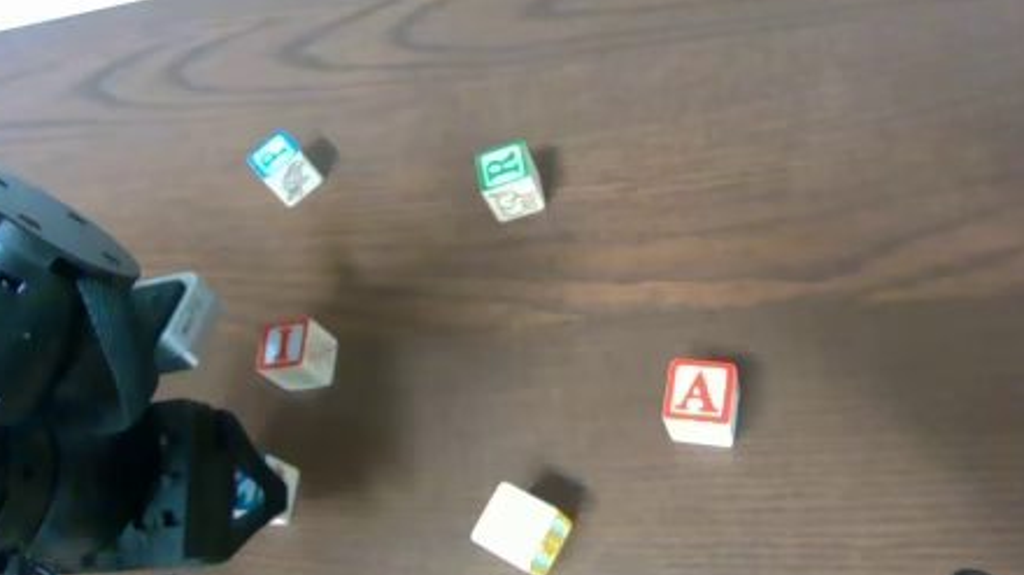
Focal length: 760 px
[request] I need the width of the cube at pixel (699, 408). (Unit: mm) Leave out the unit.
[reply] 33
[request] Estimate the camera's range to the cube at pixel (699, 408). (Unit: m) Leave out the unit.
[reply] 0.338
